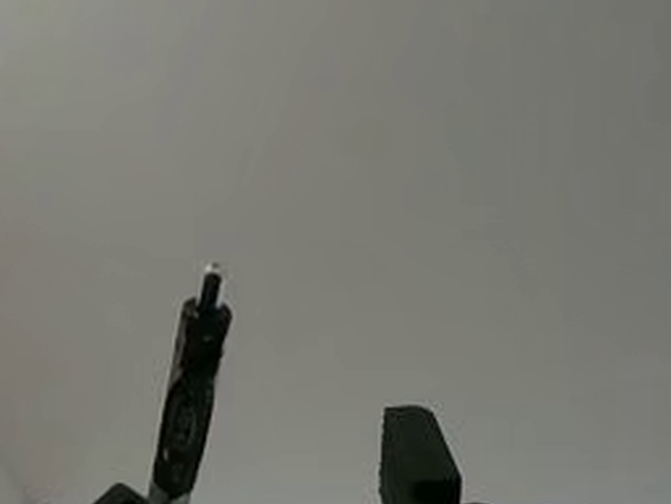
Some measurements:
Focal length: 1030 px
Depth to the black pen near (191, 398), please. No need to be exact. Answer in a sentence.
Answer: From the viewpoint of this photo, the black pen near (191, 398) is 24 cm away.
Check: pixel (163, 270) nearer than 200 cm to camera?
Answer: Yes
Which is nearer to the camera, would you say: pixel (507, 194) or pixel (225, 228)? Answer in a sentence.
Answer: Out of pixel (507, 194) and pixel (225, 228), closest to the camera is pixel (507, 194).
What depth does the camera see pixel (405, 110) at? No need to be exact. Answer in a sentence.
Answer: Pixel (405, 110) is at a depth of 56 cm.
Checking: how far is pixel (659, 244) from my camera right now? No need to be exact. Answer in a sentence.
Answer: In this image, the depth of pixel (659, 244) is roughly 53 cm.
Is the gap between the camera and pixel (278, 335) smaller than 100 cm?
Answer: Yes
What's the range from the camera to pixel (348, 406)? No need to be exact. Answer in a sentence.
Answer: As far as I can tell, pixel (348, 406) is 72 cm from the camera.
